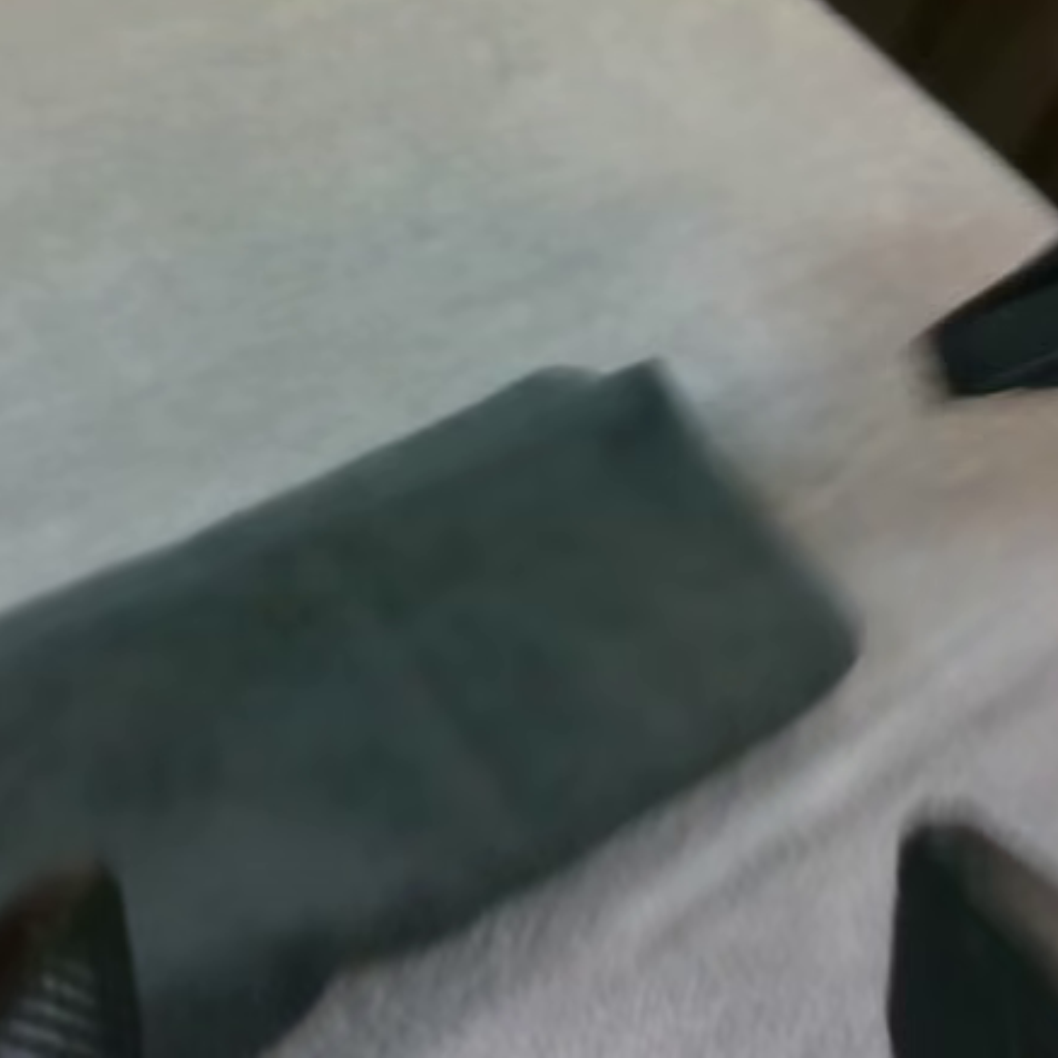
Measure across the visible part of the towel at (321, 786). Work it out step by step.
Physical size ≈ 13.3 cm
Edges: (209, 530), (395, 953)
Size in the image = √((395 − 209)² + (953 − 530)²) = 462 px
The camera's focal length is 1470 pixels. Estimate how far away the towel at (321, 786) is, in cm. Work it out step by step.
Depth = focal length × physical size ÷ size in the image = 1470 × 13.3 ÷ 462 = 42.3 cm
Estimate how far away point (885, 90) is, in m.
0.64
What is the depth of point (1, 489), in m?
0.42
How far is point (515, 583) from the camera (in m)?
0.44
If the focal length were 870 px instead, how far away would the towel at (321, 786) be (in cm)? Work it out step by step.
Depth = focal length × physical size ÷ size in the image = 870 × 13.3 ÷ 462 = 25.0 cm
